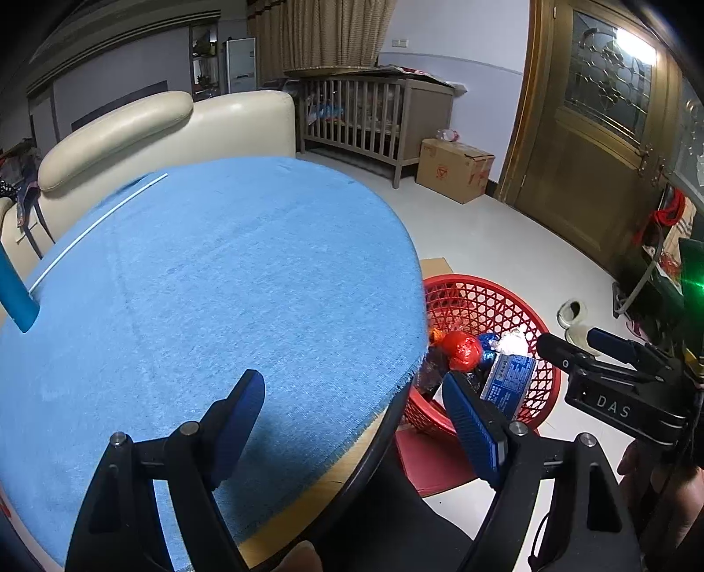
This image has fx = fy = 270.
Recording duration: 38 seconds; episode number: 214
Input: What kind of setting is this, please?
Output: A room in a home
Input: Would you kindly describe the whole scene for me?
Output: A round table with a blue cloth fills much of the view, with black gripper fingers in front of it and a red plastic basket holding various items next to it. Behind the table are a cream sofa, a slatted wooden crib-like piece of furniture and a cardboard box on a pale floor. A brown door with a decorative glass panel stands on the right, and a hand is visible near another black device marked DAS.
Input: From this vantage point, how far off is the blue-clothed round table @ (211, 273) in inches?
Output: 11.3 inches
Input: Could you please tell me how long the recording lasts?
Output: The recording lasts 38 seconds.
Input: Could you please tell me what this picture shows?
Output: It shows a home interior seen from a gripper-mounted camera, with a round table covered in blue cloth, a red basket of assorted items beside it, and a cream sofa behind it.
